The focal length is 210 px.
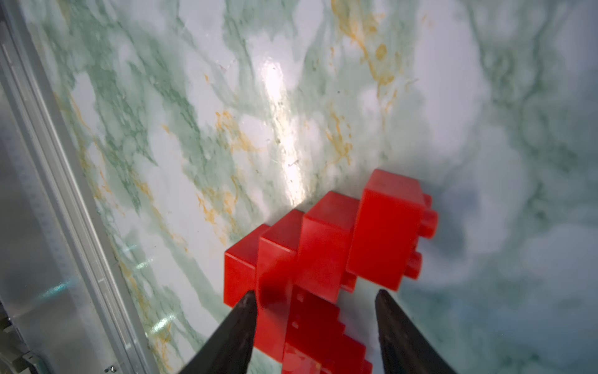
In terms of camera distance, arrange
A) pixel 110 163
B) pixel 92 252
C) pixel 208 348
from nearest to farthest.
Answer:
pixel 208 348
pixel 110 163
pixel 92 252

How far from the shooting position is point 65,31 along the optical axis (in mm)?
159

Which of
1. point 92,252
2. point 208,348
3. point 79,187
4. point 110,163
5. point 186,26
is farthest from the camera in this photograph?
point 92,252

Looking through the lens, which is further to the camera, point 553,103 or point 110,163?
point 110,163

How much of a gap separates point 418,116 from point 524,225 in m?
0.055

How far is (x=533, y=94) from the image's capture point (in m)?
0.070

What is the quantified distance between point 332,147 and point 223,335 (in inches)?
3.16

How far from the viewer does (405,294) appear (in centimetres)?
10.4

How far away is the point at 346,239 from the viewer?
0.242 feet

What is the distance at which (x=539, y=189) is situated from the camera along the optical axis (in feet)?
0.246

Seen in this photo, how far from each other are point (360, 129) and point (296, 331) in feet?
0.300

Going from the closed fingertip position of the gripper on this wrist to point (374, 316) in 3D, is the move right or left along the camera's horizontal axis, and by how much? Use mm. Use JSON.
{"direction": "right", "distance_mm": 34}

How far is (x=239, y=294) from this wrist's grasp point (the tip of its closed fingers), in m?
0.036

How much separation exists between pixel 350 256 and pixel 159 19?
16.1 centimetres

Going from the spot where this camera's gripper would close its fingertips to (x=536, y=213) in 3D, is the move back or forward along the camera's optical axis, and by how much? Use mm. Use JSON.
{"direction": "back", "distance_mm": 18}

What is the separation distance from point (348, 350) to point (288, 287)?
56 millimetres

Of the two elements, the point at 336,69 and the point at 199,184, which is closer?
the point at 336,69

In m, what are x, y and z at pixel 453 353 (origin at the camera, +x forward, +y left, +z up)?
(0.102, -0.069, -0.078)

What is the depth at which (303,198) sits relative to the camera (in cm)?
11.3

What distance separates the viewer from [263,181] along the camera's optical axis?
0.396ft

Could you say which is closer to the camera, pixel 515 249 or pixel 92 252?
pixel 515 249

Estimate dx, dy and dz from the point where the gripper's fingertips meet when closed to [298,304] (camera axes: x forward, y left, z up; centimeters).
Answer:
(0.0, 0.6, -0.1)

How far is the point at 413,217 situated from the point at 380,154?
3.6 cm

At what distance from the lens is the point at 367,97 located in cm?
9.0

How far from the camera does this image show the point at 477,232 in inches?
3.38

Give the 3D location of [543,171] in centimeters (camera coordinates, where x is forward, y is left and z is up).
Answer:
(7.4, -8.2, 0.4)

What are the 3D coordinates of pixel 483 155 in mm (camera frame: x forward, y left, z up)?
(79, -65, 10)
